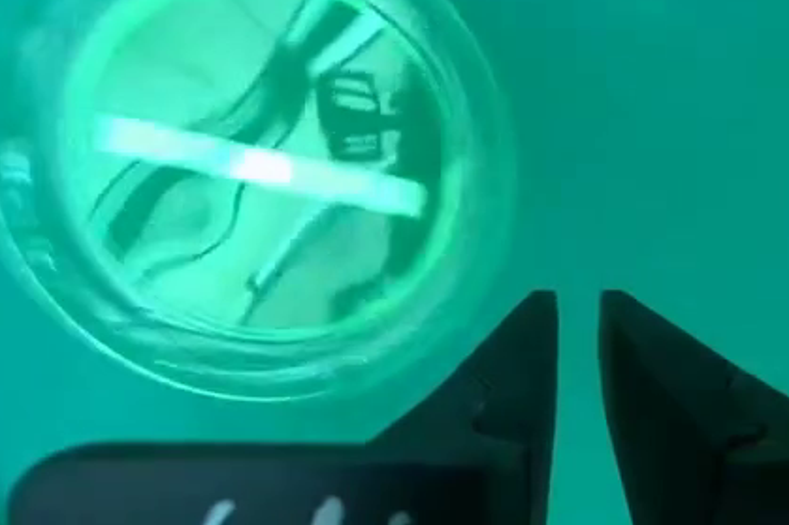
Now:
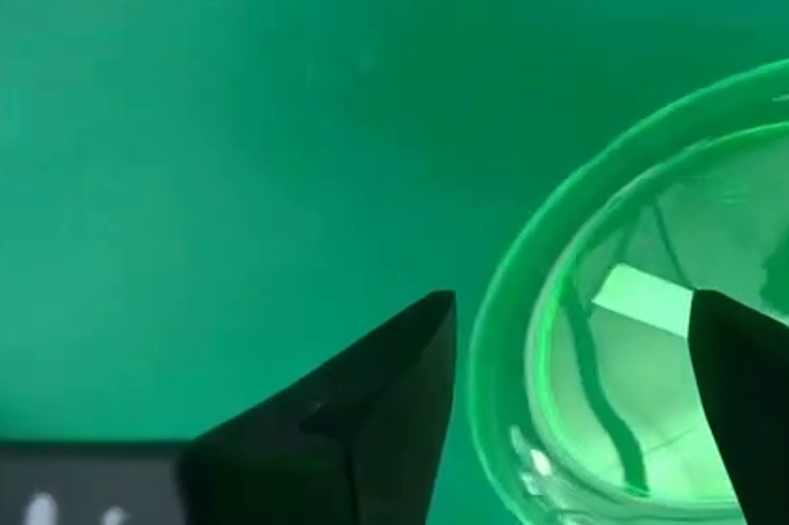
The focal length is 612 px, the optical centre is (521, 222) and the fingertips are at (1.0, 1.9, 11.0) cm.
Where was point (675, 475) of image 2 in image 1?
[211, 291]
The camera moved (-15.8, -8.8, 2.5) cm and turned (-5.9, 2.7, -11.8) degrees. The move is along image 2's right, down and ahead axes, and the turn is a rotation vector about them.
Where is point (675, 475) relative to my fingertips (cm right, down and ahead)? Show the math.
In image 1: (211, 291)
Lens distortion: small
Without the rotation = (211, 291) rotated by (5.9, -2.7, 11.8) degrees = (173, 160)
Disparity in x = 173 - 675 = -502 px
Pixels from centre = 173 - 521 = -348 px
Depth = (focal length × move right - pixels from centre × move ahead) / disparity = (612 × (-15.8) - (-348) × 2.5) / (-502) = (-9669.6 - (-870)) / (-502) = -8799.6 / (-502) = 17.5 cm
Right of the camera = (x - centre x) × depth / focal length = (675 - 521) × 17.5 / 612 = 4.4 cm
Down from the camera = (y - centre y) × depth / focal length = (475 - 222) × 17.5 / 612 = 7.2 cm
From the fingertips = (right, down, depth) - fingertips = (4.4, 7.2, 17.5) - (1.0, 1.9, 11.0) = (3.4, 5.3, 6.5) cm
Between the fingers? no
